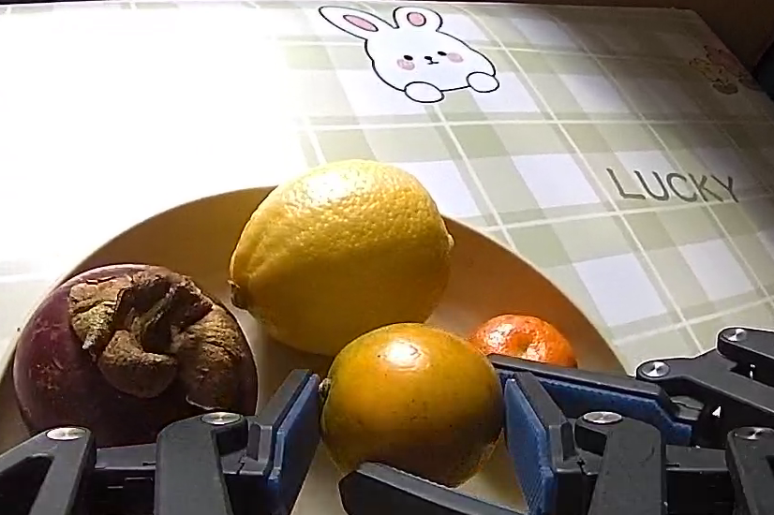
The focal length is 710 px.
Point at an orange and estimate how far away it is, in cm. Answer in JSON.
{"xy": [518, 335], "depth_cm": 20.9}
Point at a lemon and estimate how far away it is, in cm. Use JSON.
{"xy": [341, 255], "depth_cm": 18.6}
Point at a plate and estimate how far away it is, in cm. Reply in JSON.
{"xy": [190, 238], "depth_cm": 20.9}
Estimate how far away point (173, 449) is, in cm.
9.4
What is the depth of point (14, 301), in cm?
19.8
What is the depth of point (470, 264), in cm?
23.8
